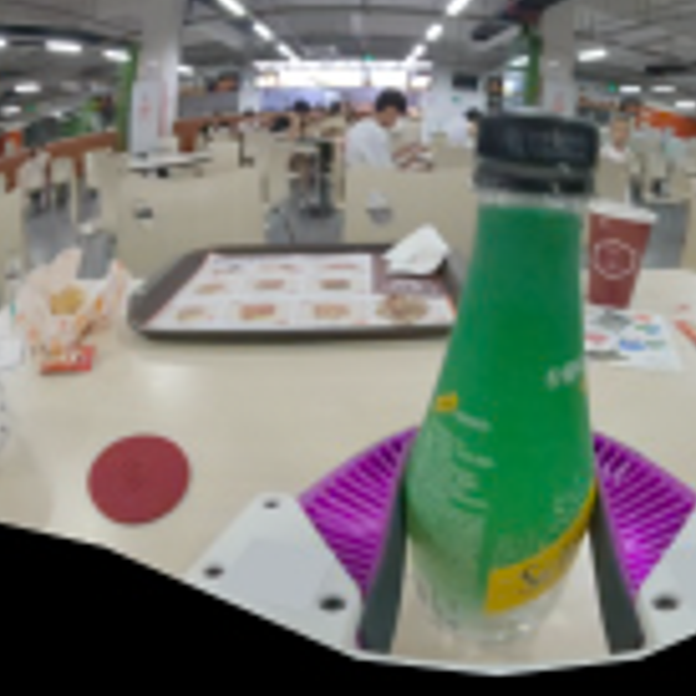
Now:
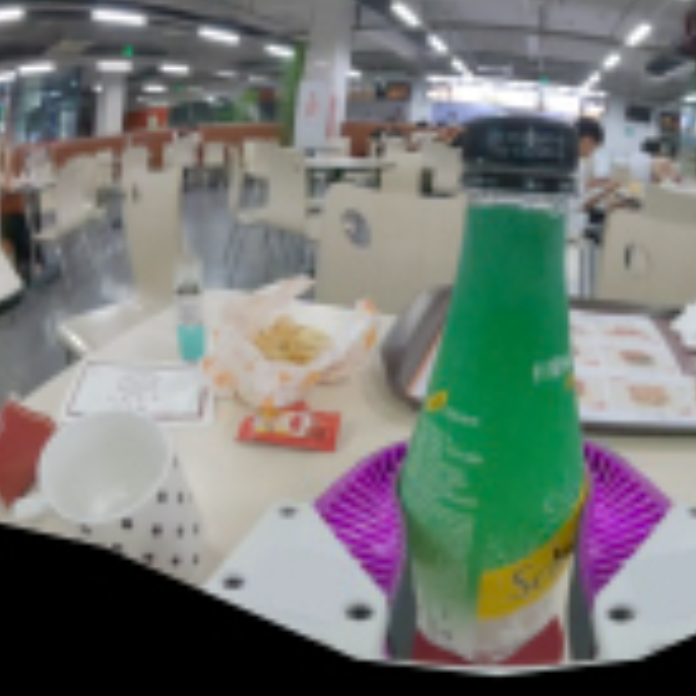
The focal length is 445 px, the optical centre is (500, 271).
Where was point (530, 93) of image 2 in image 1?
[357, 72]
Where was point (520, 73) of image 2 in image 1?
[345, 52]
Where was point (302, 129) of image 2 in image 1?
[136, 133]
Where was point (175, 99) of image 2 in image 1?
[27, 119]
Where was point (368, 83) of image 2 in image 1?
[199, 78]
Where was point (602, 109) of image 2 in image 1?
[428, 80]
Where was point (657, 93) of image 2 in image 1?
[484, 60]
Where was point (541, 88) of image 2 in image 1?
[366, 65]
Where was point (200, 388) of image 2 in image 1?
[22, 343]
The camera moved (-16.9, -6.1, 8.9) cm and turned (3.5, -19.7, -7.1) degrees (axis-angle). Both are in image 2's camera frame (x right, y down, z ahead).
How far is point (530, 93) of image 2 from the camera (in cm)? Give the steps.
In image 1: (357, 72)
Lens distortion: too large to triangulate
Depth by eye ≈ 696.5 cm
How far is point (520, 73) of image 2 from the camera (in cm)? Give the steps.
In image 1: (345, 52)
Lens distortion: too large to triangulate
Depth by eye ≈ 694.1 cm
